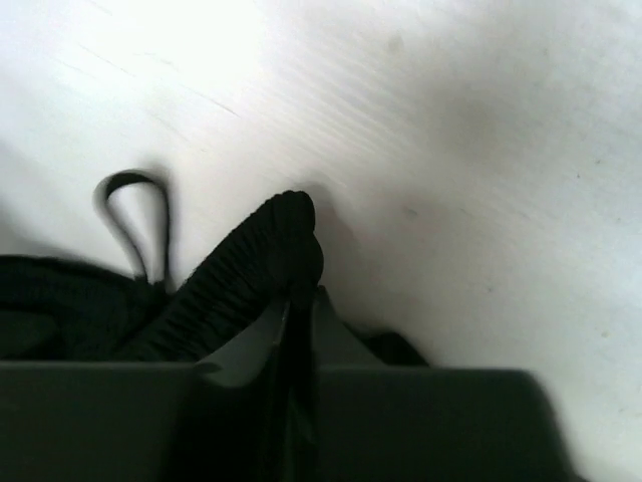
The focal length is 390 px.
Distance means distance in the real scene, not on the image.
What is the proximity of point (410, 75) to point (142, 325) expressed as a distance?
0.597 feet

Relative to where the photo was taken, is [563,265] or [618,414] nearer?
[563,265]

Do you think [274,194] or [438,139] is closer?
[438,139]

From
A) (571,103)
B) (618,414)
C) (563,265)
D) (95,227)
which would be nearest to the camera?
(571,103)

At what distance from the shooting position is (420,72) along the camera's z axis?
117 millimetres

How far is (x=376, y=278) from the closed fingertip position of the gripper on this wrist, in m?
0.033

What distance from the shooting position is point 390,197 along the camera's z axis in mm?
143

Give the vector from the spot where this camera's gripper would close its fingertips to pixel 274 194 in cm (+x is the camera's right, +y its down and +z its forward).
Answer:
(-1.3, -3.8, 1.3)

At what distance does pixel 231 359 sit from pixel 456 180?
0.305 ft

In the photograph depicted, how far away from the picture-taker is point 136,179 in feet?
0.611

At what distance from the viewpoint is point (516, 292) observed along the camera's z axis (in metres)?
0.143

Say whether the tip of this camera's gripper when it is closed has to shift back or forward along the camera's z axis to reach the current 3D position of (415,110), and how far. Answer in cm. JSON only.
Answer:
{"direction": "back", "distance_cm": 2.6}

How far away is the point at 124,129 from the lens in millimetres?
176

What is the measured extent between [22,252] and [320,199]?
24.7 cm

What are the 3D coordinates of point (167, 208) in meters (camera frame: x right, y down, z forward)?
(-0.075, -0.019, 0.191)

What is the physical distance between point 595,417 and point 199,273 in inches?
6.86

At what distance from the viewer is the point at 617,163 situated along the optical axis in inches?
4.30

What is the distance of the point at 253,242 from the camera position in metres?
0.152

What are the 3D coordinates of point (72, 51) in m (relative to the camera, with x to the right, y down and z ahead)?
(-0.105, -0.083, 0.164)

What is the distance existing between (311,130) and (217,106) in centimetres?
4.0

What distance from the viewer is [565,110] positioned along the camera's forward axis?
10.8 cm

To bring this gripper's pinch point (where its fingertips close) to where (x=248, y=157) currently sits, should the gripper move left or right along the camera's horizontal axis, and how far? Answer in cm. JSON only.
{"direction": "left", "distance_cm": 2.3}

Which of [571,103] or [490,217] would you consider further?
[490,217]

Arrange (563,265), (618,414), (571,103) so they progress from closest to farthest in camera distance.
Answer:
(571,103) → (563,265) → (618,414)

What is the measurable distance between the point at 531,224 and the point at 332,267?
0.258 ft

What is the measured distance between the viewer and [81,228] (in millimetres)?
233

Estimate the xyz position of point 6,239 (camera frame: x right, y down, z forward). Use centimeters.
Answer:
(-22.1, -0.5, 27.2)
